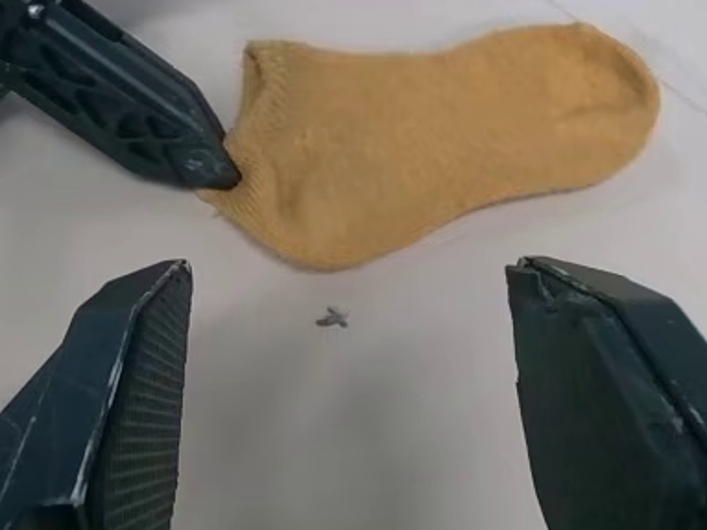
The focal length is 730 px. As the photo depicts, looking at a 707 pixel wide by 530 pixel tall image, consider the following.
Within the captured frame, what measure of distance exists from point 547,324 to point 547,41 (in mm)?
238

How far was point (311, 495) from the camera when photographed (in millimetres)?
151

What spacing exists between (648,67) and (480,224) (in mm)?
141

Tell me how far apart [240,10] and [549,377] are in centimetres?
21.7

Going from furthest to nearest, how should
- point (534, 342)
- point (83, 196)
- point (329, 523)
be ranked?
point (83, 196), point (329, 523), point (534, 342)

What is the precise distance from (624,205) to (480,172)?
53mm

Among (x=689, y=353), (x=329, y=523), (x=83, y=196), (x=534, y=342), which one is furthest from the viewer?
(x=83, y=196)

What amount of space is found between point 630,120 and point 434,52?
7.9 cm

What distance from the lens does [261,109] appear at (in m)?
0.234

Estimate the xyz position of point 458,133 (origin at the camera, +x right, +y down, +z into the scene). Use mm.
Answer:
(36, -46, 255)

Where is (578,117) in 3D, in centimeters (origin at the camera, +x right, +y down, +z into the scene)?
(8.3, -5.5, 27.6)

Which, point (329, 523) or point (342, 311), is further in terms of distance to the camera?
point (342, 311)

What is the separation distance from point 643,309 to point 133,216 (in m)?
0.149

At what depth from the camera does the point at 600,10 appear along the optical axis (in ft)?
1.107

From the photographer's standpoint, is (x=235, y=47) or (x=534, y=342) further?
(x=235, y=47)

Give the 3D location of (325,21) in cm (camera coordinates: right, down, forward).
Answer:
(-1.1, -9.4, 27.5)

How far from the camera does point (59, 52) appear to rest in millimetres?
187

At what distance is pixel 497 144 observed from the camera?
257 mm

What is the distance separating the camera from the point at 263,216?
20.5cm

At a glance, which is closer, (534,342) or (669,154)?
(534,342)

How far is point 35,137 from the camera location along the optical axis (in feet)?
0.652

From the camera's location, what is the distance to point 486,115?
26.5 cm

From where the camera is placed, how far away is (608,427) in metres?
0.072
